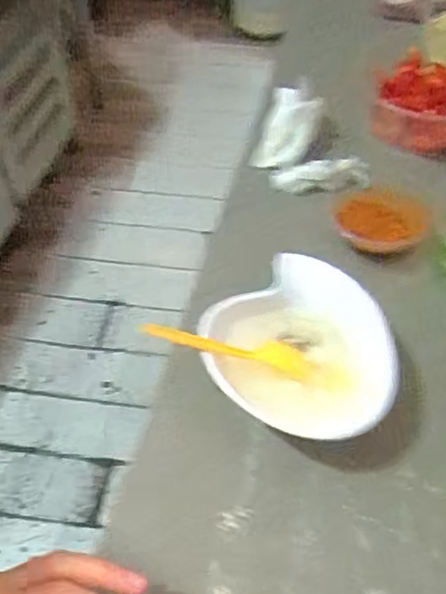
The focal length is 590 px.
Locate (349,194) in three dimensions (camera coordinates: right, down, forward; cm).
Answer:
(11.4, -9.2, 53.7)

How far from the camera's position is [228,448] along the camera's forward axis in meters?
0.394

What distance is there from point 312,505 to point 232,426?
2.94 inches

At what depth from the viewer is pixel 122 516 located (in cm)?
36.1

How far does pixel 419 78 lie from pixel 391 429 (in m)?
0.392

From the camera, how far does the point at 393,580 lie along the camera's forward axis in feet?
1.117

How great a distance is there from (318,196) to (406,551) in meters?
0.315

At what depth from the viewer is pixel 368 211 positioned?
523mm

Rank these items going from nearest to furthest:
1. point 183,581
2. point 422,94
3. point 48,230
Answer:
point 183,581 → point 422,94 → point 48,230

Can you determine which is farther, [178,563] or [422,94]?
[422,94]

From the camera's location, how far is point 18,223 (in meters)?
1.408

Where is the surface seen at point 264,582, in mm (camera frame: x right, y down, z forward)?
(25, 171, 340)

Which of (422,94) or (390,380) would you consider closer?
(390,380)

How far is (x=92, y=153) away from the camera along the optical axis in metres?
1.387

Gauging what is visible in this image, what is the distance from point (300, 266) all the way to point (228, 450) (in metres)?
0.143

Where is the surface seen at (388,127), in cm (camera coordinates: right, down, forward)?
(16.0, -16.3, 57.7)

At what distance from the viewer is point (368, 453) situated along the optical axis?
38.7 cm

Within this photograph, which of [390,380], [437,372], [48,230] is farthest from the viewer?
[48,230]

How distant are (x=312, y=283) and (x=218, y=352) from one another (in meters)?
0.093

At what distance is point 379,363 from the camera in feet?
1.334

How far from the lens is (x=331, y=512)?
366mm

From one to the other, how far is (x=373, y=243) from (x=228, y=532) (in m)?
0.260

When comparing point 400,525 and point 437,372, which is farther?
point 437,372
